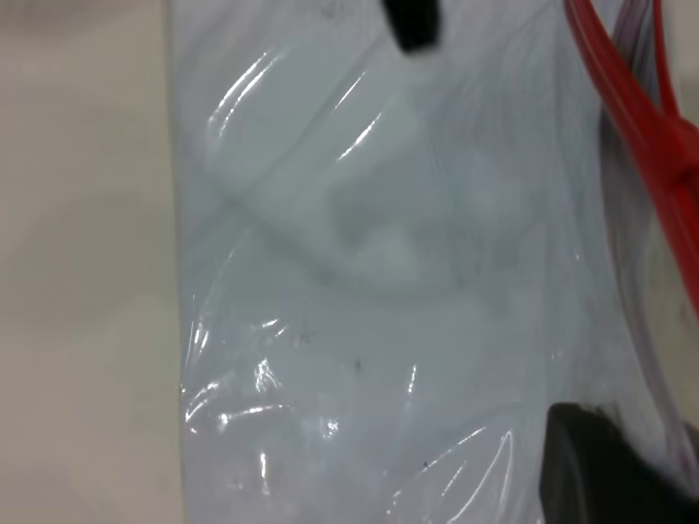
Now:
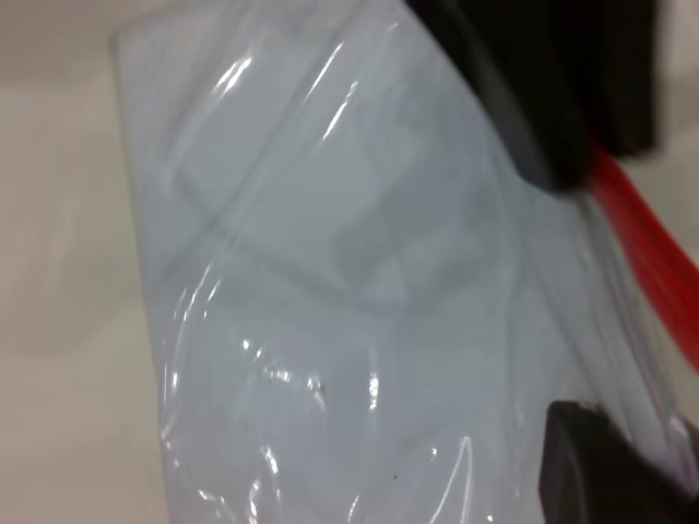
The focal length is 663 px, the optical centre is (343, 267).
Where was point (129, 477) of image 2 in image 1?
[140, 471]
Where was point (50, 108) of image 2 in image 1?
[90, 76]
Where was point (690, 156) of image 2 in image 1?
out of view
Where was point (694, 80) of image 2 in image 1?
out of view
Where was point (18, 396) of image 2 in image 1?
[30, 372]
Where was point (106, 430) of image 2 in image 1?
[120, 419]
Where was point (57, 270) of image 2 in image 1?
[83, 246]
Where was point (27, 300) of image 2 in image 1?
[49, 274]
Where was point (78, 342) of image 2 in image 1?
[98, 323]
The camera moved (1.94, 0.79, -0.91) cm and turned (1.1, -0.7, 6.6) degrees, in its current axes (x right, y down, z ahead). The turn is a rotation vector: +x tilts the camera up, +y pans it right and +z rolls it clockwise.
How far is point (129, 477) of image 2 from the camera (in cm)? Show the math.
Match in image 1: (140, 471)
Lens distortion: small
Corrected for the turn = (140, 471) rotated by (-1.1, 0.7, -6.6) degrees = (173, 506)
Parallax in x = 173 − 129 = 44 px
Pixels from centre = 173 − 343 = -170 px
Depth = (focal length × move right − pixels from centre × move ahead) / parallax = (663 × 1.94 − (-170) × (-0.91)) / 44 = (1286.22 − 154.7) / 44 = 1131.52 / 44 = 25.7 cm
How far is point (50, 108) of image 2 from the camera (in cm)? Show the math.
Match in image 1: (90, 76)
Lens distortion: small
Corrected for the turn = (90, 76) rotated by (-1.1, 0.7, -6.6) degrees = (81, 120)
Parallax in x = 81 − 50 = 31 px
Pixels from centre = 81 − 343 = -262 px
Depth = (focal length × move right − pixels from centre × move ahead) / parallax = (663 × 1.94 − (-262) × (-0.91)) / 31 = (1286.22 − 238.42) / 31 = 1047.8 / 31 = 33.8 cm
